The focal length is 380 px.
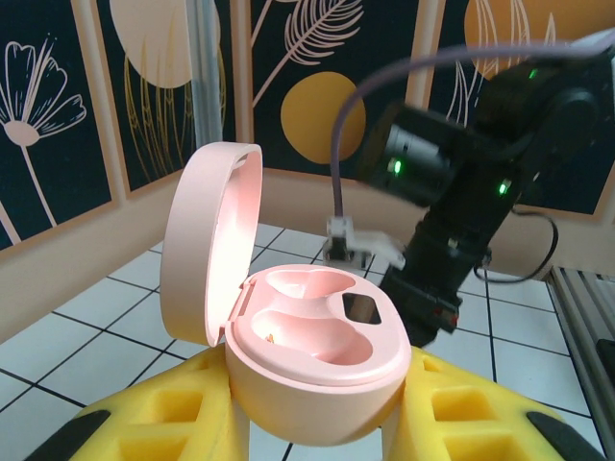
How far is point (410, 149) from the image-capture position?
0.270 metres

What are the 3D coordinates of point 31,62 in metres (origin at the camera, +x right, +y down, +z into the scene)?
(-0.346, -0.214, 0.474)

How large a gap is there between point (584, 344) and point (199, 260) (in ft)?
2.046

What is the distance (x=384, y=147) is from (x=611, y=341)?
504 millimetres

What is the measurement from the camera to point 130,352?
0.482 meters

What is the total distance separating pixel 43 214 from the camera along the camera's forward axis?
52.5 cm

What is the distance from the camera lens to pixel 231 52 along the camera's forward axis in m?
0.760

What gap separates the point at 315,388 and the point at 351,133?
722 mm

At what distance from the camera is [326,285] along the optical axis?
0.108 metres

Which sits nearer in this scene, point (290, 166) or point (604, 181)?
point (604, 181)

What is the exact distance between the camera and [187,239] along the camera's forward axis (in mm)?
82

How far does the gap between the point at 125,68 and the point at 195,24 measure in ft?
0.676

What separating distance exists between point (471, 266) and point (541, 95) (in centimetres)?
13.5

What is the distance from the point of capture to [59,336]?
1.642 feet

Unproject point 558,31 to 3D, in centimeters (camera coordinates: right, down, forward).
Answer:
(38.6, -30.7, 57.4)

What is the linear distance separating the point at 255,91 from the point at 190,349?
528 mm

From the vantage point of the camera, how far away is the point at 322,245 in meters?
0.757

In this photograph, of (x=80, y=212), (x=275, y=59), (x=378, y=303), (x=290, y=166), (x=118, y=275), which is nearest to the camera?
(x=378, y=303)

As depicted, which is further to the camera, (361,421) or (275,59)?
(275,59)

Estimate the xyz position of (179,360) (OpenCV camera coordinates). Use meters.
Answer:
(-0.158, 0.160, 0.472)

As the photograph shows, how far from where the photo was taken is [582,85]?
9.61 inches

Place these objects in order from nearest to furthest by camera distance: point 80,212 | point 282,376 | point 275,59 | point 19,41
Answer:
1. point 282,376
2. point 19,41
3. point 80,212
4. point 275,59

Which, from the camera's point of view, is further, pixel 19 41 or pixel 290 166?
pixel 290 166
